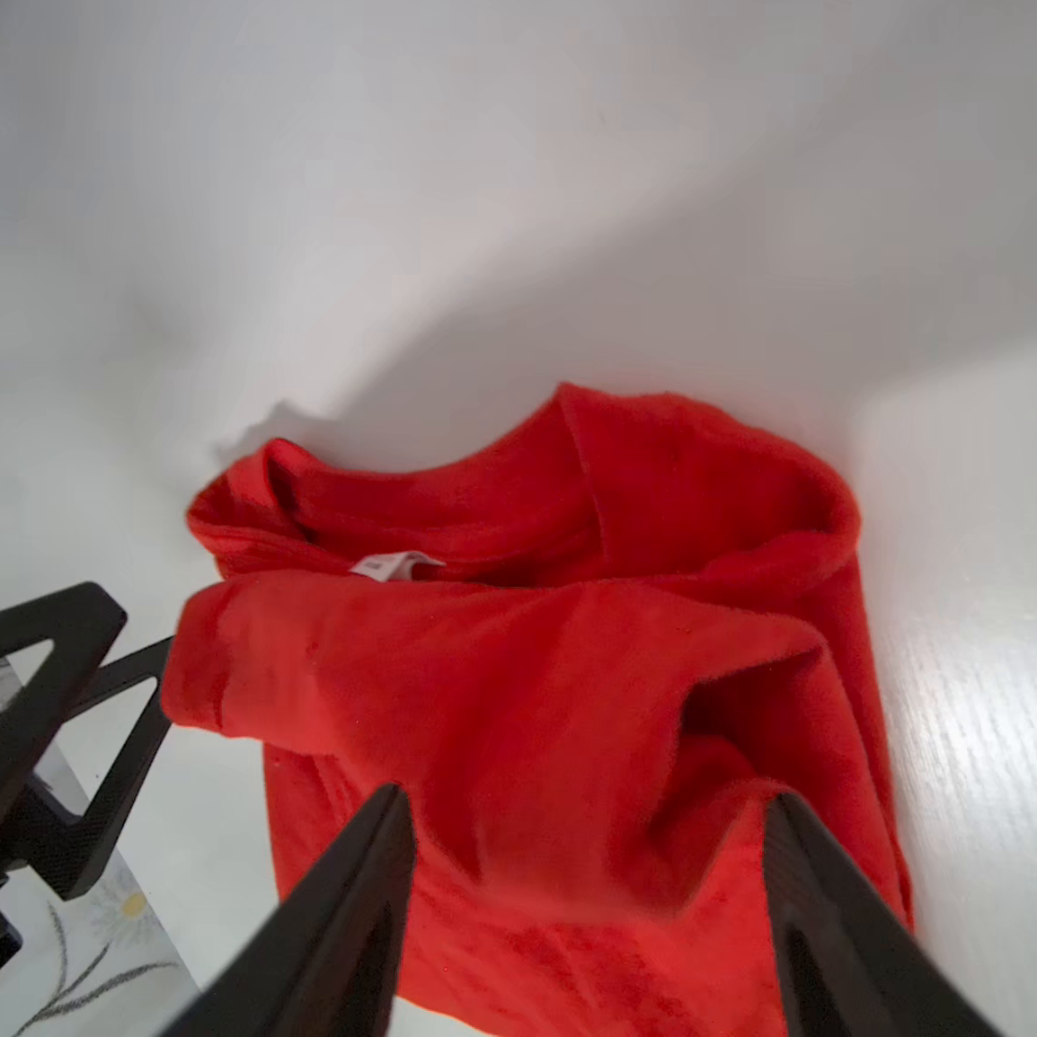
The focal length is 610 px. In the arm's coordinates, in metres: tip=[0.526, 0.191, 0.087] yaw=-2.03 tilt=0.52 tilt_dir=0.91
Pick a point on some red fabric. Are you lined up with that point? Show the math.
Red fabric: pixel (633, 548)
Going straight down, the gripper lands at: (713, 606)
Offset right in the picture: about -0.018 m
Offset up in the picture: about 0.017 m
Picture right, in the arm's axes = (cos(yaw), sin(yaw)) = (cos(-2.03), sin(-2.03)) = (-0.443, -0.896)
Picture up, in the arm's axes = (-sin(yaw), cos(yaw)) = (0.896, -0.443)
Move = offset right * picture right + offset up * picture up = -0.018 * (-0.443, -0.896) + 0.017 * (0.896, -0.443) = (0.023, 0.009) m
Target = tip + move = (0.526, 0.191) + (0.023, 0.009) = (0.549, 0.200) m
Distance to move = sqrt(0.023^2 + 0.009^2) = 0.025 m
Lined up (within 0.02 m)? 0.025 >= 0.02, so no
